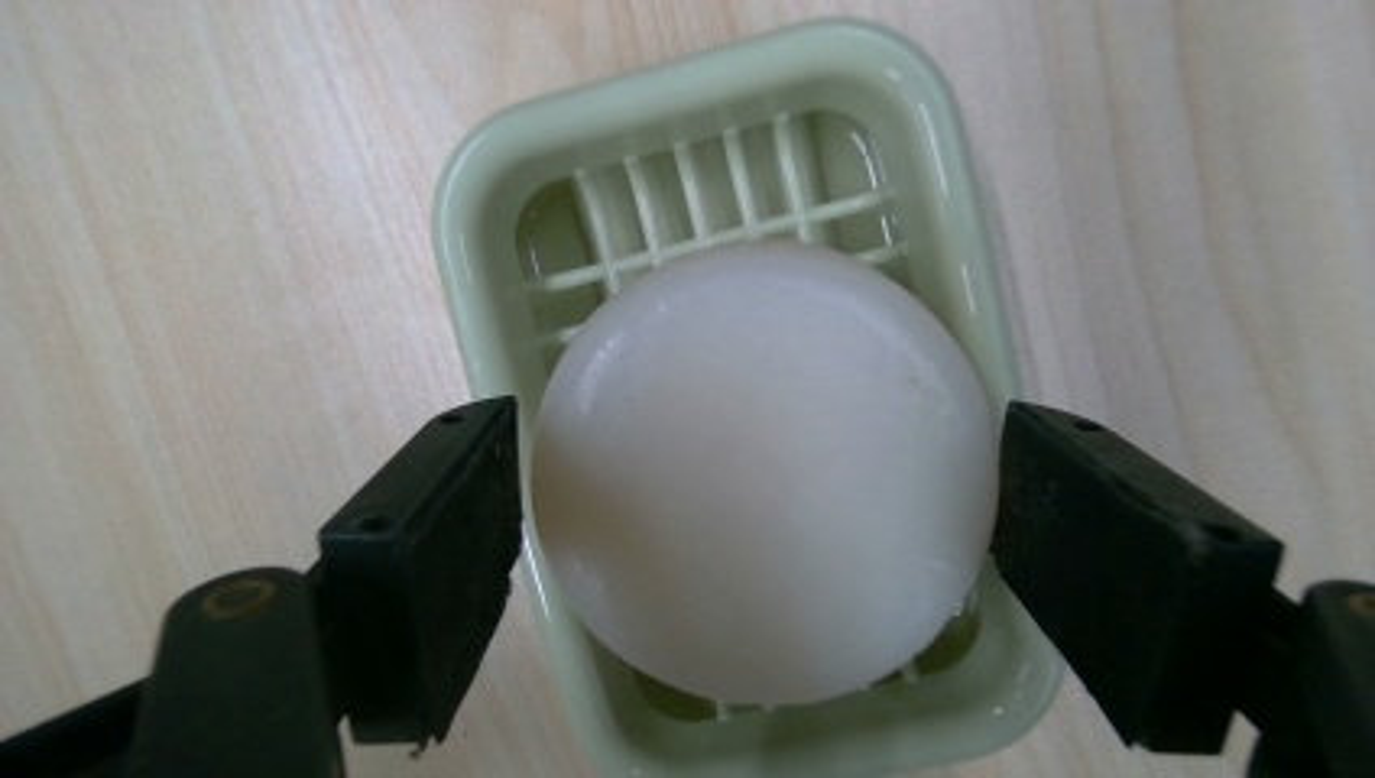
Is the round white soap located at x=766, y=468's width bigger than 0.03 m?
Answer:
yes
